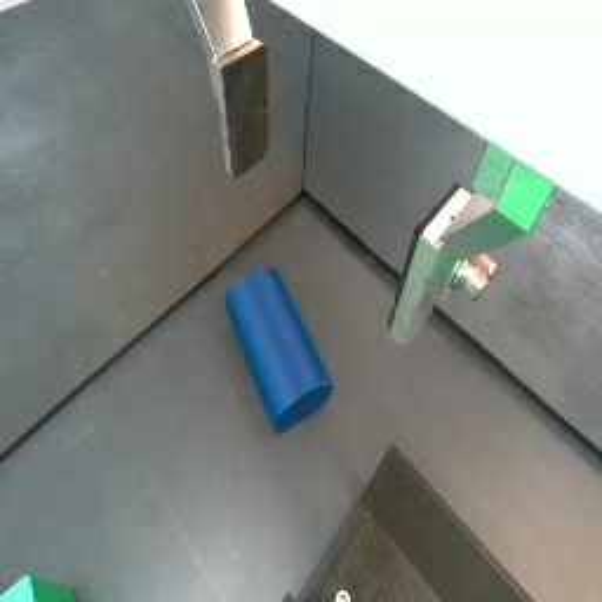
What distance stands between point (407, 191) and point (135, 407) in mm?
283

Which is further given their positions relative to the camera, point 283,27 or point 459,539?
point 283,27

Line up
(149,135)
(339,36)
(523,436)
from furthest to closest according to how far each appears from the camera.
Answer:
(149,135) > (523,436) > (339,36)

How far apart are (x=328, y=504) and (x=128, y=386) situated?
0.181m

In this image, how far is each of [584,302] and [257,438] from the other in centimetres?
26.5

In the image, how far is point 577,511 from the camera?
0.265m

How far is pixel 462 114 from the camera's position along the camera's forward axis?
0.074 metres

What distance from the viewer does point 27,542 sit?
25.8 cm

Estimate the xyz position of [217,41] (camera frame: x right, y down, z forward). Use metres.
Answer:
(-0.028, -0.073, 0.135)

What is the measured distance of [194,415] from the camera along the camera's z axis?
30.0cm

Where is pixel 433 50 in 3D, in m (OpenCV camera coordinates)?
(0.028, -0.038, 0.073)

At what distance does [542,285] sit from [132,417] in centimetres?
34.1

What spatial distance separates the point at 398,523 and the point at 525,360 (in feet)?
0.491

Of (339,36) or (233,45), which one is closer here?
(339,36)

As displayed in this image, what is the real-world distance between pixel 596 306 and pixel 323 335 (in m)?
0.211

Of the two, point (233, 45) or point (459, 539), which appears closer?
point (233, 45)

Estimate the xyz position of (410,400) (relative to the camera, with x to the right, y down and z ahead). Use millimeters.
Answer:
(96, 61, 304)

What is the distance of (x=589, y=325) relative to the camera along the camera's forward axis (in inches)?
10.95

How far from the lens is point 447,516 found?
23.0 centimetres

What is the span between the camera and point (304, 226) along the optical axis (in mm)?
394

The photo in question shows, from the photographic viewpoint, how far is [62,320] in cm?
29.5

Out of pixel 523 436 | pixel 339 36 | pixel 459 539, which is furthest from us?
pixel 523 436

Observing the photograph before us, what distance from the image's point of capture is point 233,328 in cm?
33.7
